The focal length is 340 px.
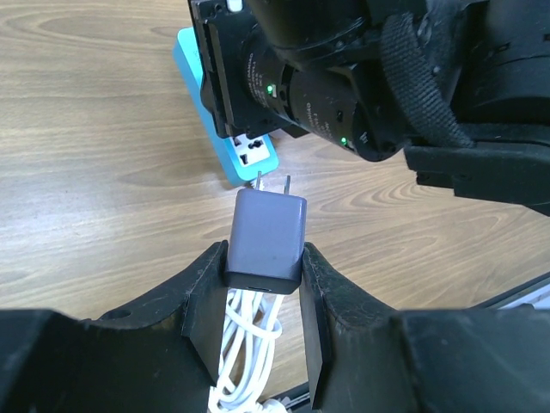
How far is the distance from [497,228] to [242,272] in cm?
55.4

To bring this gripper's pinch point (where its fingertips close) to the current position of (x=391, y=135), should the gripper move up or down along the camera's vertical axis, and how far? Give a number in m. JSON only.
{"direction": "up", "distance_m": 0.052}

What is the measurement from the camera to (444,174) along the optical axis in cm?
12.6

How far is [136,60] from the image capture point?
0.326m

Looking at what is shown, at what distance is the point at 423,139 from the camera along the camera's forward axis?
12.7 centimetres

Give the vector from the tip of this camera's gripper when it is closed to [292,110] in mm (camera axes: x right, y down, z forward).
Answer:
(14, -70, 31)

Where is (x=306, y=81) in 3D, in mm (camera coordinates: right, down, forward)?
(14, -63, 162)

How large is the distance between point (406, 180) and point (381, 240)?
0.319ft

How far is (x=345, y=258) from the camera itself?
0.407 m

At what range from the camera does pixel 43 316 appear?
0.036 metres

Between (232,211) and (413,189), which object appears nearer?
(232,211)

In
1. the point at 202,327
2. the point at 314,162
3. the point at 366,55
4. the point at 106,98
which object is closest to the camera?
the point at 202,327

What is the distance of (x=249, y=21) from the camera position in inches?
7.84

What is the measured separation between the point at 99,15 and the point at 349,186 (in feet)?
1.048

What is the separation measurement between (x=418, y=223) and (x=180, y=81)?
355mm

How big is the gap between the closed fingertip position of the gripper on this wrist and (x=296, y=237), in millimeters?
21

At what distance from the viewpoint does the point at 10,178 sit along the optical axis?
0.897ft

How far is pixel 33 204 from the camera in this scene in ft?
0.913

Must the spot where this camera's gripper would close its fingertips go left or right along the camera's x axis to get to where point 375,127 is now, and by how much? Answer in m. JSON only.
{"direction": "right", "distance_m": 0.051}

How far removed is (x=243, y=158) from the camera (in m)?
0.334

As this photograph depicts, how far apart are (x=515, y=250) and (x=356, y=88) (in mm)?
567

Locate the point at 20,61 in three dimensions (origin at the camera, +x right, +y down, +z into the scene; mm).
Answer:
(-220, -128, 285)

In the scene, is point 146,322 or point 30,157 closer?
point 146,322

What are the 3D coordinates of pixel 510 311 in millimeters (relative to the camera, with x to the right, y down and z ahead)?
(24, 10, 34)

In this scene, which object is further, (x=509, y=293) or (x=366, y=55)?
(x=509, y=293)

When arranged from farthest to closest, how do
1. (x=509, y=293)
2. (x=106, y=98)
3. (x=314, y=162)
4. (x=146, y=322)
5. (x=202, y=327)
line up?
(x=509, y=293), (x=314, y=162), (x=106, y=98), (x=202, y=327), (x=146, y=322)

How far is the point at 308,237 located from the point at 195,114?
0.598 feet
